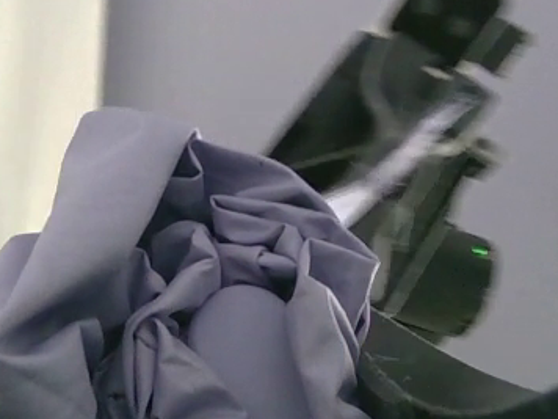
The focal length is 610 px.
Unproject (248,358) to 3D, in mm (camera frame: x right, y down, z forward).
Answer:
(-5, 21, 85)

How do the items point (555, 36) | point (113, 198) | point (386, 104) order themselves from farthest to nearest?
point (555, 36)
point (386, 104)
point (113, 198)

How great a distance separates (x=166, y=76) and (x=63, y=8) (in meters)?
0.197

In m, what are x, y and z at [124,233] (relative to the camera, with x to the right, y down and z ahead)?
(-0.021, 0.003, 0.081)

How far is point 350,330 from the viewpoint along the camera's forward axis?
89 millimetres

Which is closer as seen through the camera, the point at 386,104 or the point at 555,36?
the point at 386,104

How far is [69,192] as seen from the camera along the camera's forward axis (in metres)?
0.084

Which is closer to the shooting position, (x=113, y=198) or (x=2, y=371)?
(x=2, y=371)

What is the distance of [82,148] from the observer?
92 mm

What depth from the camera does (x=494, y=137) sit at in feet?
2.415

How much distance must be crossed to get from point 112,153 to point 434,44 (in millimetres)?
196

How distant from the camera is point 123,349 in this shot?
8.1cm

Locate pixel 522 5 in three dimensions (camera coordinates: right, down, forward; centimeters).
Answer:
(27.7, -23.4, 70.9)

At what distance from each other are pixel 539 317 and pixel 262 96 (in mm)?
436

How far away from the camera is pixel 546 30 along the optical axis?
0.711 meters

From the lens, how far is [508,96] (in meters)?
0.727

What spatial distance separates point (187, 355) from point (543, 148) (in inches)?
28.83

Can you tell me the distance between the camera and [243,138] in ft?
2.514

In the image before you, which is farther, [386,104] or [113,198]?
[386,104]

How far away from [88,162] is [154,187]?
1.1cm

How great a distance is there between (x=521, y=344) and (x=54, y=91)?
2.061 ft

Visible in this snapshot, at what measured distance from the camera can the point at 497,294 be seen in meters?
0.771

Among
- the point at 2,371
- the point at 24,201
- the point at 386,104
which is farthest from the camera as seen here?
the point at 24,201
